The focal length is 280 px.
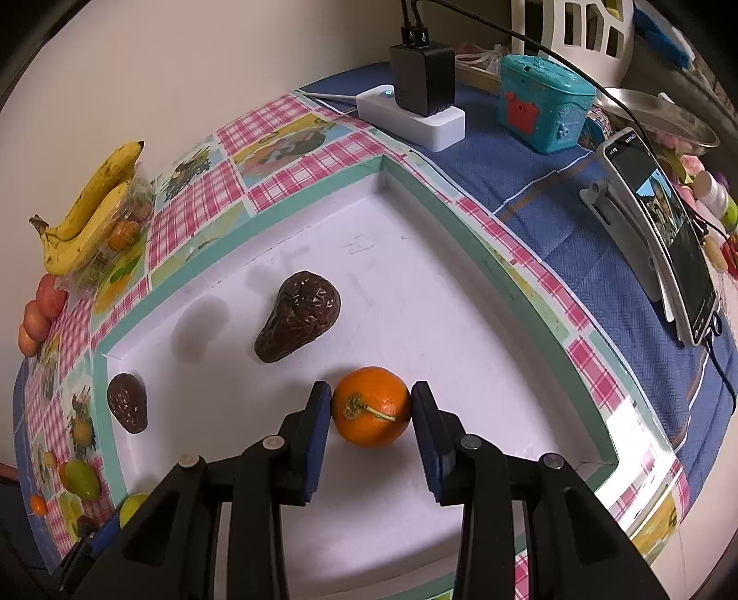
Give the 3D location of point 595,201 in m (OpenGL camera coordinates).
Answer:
(0.189, 0.095, -0.163)

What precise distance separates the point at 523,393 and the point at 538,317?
0.134 feet

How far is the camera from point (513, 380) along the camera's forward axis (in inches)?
5.10

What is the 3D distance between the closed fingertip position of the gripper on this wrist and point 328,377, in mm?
29

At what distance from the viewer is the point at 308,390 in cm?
14.7

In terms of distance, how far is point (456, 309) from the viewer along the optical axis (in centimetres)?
15.0

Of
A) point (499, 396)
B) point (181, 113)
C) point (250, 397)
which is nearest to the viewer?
point (499, 396)

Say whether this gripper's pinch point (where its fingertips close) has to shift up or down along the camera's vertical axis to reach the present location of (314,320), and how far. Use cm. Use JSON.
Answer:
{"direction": "up", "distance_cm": 3.5}

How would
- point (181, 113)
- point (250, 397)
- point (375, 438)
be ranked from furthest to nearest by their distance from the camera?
point (181, 113) > point (250, 397) > point (375, 438)

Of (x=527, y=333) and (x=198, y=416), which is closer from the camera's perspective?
(x=527, y=333)

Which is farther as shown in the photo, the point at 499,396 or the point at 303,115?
the point at 303,115

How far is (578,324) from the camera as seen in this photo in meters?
0.135

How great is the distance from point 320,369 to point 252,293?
2.89 inches

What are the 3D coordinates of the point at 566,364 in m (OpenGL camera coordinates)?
(0.091, -0.022, -0.104)

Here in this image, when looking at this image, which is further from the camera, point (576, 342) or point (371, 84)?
point (371, 84)

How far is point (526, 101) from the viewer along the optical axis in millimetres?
166

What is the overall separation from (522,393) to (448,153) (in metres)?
0.196

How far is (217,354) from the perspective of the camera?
166mm

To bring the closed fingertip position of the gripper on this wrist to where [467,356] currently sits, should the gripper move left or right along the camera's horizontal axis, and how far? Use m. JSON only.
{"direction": "right", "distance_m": 0.051}

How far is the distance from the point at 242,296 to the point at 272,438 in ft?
0.415

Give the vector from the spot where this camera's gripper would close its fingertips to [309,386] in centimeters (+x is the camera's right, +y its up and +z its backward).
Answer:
(-3.3, -0.1, -1.9)

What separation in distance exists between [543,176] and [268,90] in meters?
0.410

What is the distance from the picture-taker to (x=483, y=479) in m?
0.061

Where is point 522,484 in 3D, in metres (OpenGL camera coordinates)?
(0.046, -0.050, -0.063)

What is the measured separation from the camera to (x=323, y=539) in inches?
4.48

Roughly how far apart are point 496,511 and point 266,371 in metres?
0.139

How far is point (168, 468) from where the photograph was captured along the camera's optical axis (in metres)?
0.140
